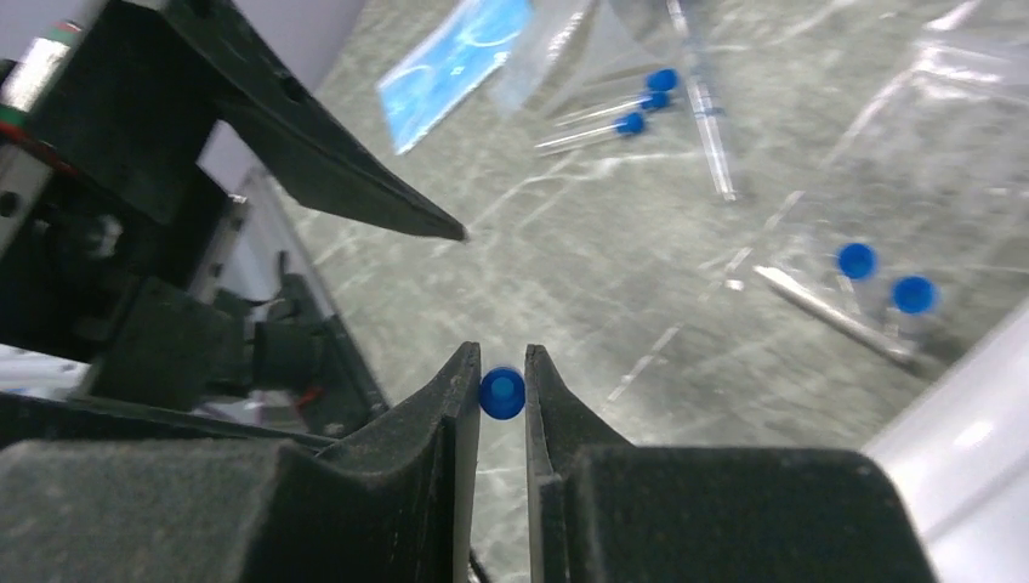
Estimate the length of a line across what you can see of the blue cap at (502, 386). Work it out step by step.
Real span ≈ 1.3 cm
Opposite edges: (502, 367), (502, 419)
Span in the image = 419 - 367 = 52 px
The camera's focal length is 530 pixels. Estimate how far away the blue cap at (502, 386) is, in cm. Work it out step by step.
Distance from the camera = focal length · real span / span in the image = 530 · 1.3 / 52 = 13.2 cm
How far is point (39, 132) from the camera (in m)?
0.119
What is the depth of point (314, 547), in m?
0.039
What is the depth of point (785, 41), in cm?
30.6
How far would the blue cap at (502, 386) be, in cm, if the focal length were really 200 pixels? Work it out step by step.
Distance from the camera = focal length · real span / span in the image = 200 · 1.3 / 52 = 5.0 cm
